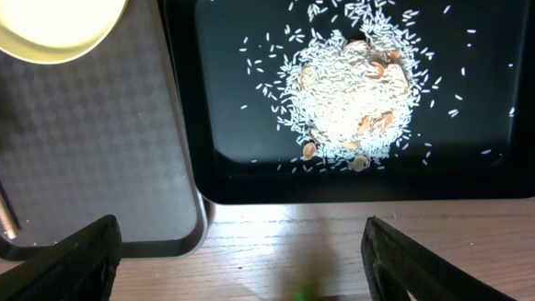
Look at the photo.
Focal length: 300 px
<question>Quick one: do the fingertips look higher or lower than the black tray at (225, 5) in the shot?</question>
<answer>lower</answer>
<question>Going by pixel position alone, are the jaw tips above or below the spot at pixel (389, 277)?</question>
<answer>above</answer>
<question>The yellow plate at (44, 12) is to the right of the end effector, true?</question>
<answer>no</answer>
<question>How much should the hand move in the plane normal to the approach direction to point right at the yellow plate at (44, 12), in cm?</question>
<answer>left 18.3 cm, up 5.9 cm</answer>
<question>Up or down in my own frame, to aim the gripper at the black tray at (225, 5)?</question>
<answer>up</answer>
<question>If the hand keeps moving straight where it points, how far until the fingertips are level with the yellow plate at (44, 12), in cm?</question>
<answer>22.7 cm</answer>
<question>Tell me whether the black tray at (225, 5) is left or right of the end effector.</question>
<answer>left</answer>
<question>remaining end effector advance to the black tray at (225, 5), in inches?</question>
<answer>7.8 in</answer>
